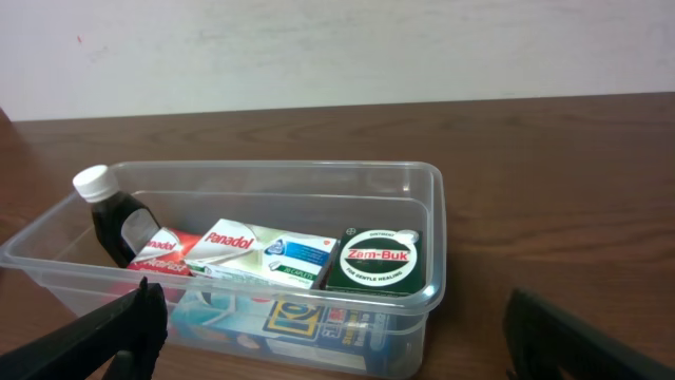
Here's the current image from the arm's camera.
(1) How far is the dark green Zam-Buk box seen at column 378, row 268 from the end of the gripper fingers?
[1] 26.3 cm
[2] 8.6 cm
[3] 5.0 cm
[4] 15.1 cm
Solution: 4
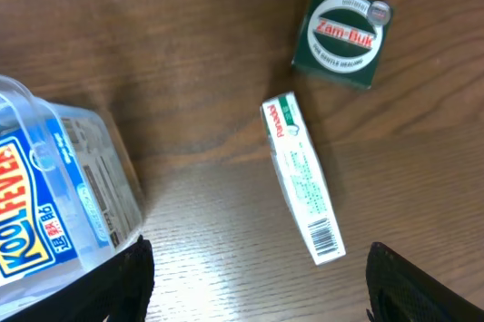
(2) How far is the dark green Zam-Buk box seen at column 346, row 24 from the end of the gripper fingers?
[1] 11.5 cm
[2] 19.0 cm
Solution: 2
